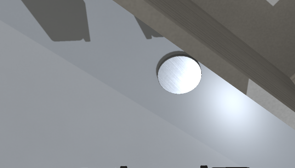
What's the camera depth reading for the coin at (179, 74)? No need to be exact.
131 mm
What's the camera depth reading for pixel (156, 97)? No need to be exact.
140 mm
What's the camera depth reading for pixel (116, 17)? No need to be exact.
120 mm
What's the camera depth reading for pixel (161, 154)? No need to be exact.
160 mm
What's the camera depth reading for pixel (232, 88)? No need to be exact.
137 mm
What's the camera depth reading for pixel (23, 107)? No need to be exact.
145 mm
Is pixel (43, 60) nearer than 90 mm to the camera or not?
nope
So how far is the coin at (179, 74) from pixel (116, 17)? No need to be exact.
36 mm
